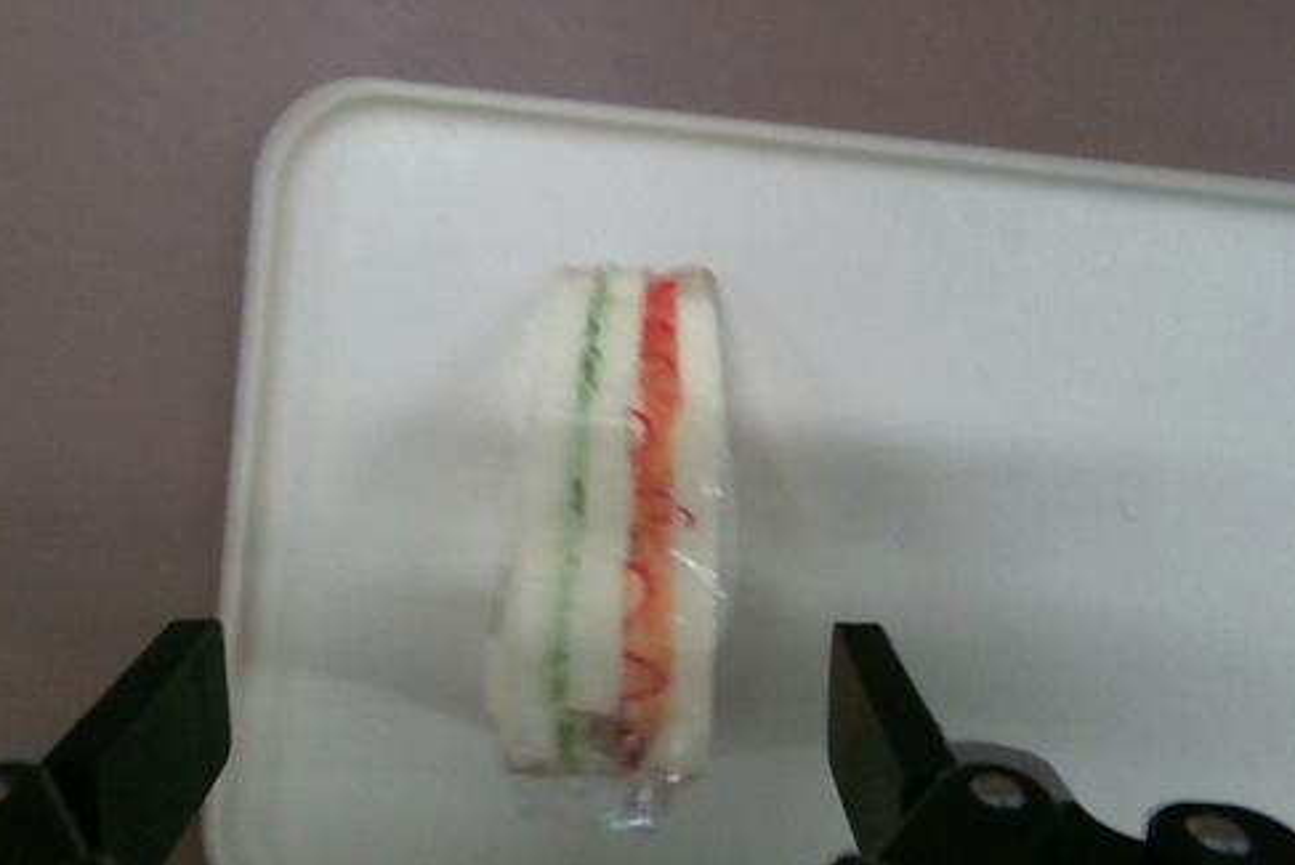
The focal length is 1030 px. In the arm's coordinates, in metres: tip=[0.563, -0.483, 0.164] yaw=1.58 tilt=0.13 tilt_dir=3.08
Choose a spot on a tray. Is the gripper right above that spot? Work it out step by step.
Tray: pixel (1099, 427)
Spot straight below the gripper: (557, 515)
Error right in the picture ≈ 0.166 m
Error up in the picture ≈ 0.006 m
Picture right, in the arm's axes = (cos(yaw), sin(yaw)) = (cos(1.58), sin(1.58)) = (-0.009, 1.000)
Picture up, in the arm's axes = (-sin(yaw), cos(yaw)) = (-1.000, -0.009)
Move = error right · picture right + error up · picture up = 0.166 · (-0.009, 1.000) + 0.006 · (-1.000, -0.009) = (-0.007, 0.166) m
New position = tip + move = (0.563, -0.483) + (-0.007, 0.166) = (0.556, -0.317) m
Distance to move = √((-0.007)² + 0.166²) = 0.166 m
Lined up (within 0.02 m)? 0.166 ≥ 0.02, so no
